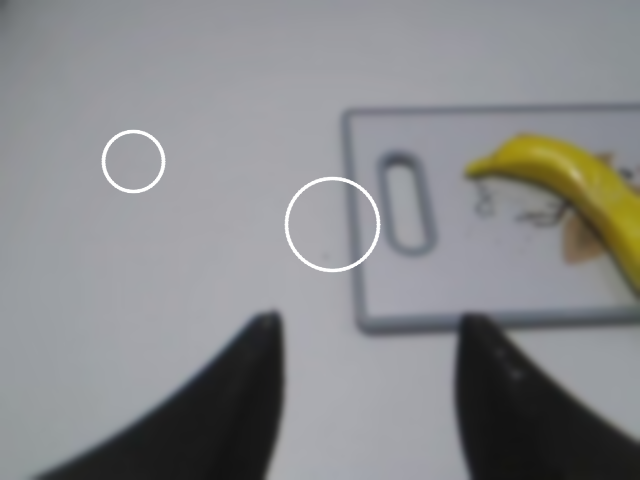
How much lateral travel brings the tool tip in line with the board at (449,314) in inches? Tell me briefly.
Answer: Around 2.3 inches to the right.
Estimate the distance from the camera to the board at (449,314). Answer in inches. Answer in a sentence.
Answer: Its depth is about 14.8 inches.
